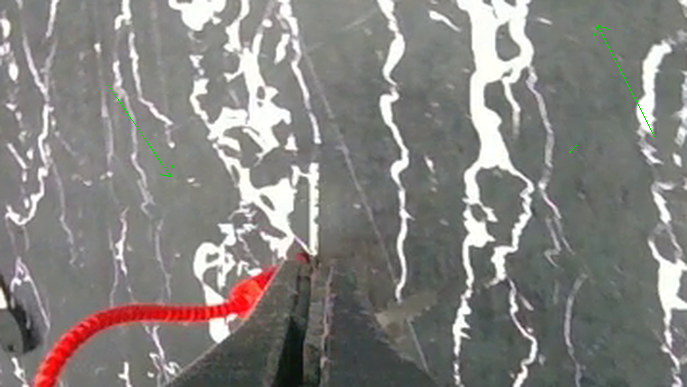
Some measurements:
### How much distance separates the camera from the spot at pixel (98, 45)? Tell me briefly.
Roughly 37.6 centimetres from the viewpoint.

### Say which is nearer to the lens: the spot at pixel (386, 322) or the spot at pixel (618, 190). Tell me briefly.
The spot at pixel (618, 190), by the look of it.

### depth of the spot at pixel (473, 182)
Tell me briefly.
Approximately 28.2 centimetres.

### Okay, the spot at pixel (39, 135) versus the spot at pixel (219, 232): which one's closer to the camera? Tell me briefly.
Should be the spot at pixel (219, 232).

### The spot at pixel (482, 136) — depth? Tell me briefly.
Maybe 27.5 centimetres.

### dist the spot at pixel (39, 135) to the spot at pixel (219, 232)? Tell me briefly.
Close to 12.4 centimetres.

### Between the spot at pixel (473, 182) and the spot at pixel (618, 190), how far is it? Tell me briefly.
I'd say 5.0 centimetres.

